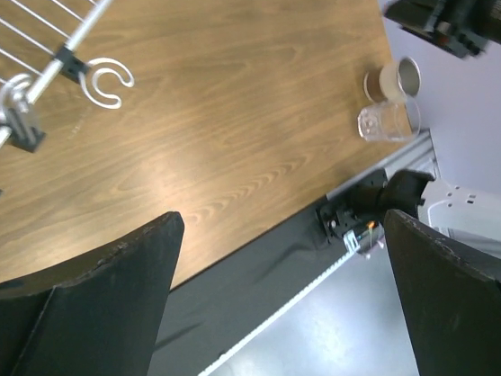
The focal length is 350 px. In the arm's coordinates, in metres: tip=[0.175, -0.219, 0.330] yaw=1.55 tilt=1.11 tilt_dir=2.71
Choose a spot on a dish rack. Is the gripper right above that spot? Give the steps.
Dish rack: at (20, 90)
Going straight down, the gripper lands at: (110, 212)
Offset right in the picture ≈ -0.090 m
Offset up in the picture ≈ 0.095 m
Picture right, in the arm's axes = (cos(yaw), sin(yaw)) = (cos(1.55), sin(1.55)) = (0.021, 1.000)
Picture up, in the arm's axes = (-sin(yaw), cos(yaw)) = (-1.000, 0.021)
Move = offset right · picture right + offset up · picture up = -0.090 · (0.021, 1.000) + 0.095 · (-1.000, 0.021) = (-0.097, -0.088) m
Goal = tip + move = (0.175, -0.219) + (-0.097, -0.088) = (0.078, -0.307) m
Length of the move = √((-0.097)² + (-0.088)²) = 0.131 m
Lined up (within 0.02 m)? 0.131 ≥ 0.02, so no
